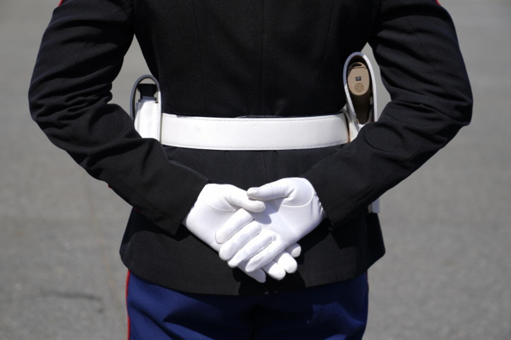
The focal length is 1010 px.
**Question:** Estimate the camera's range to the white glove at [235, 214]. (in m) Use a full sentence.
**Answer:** In camera coordinates, the white glove at [235, 214] has a depth of 1.54 m.

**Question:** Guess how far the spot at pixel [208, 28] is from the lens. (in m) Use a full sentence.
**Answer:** The range from the camera to the spot at pixel [208, 28] is 1.57 m.

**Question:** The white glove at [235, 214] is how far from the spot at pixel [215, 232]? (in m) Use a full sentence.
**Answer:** The estimated distance from the white glove at [235, 214] to the spot at pixel [215, 232] is 0.04 m.

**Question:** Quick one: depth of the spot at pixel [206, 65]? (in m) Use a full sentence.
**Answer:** The estimated depth of the spot at pixel [206, 65] from the camera is 1.59 m.

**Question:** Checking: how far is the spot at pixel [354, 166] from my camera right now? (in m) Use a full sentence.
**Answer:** The spot at pixel [354, 166] appears at a camera distance of 1.61 m.

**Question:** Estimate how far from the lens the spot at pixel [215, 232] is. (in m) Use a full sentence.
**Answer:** As far as I can tell, the spot at pixel [215, 232] is 1.56 m from the camera.

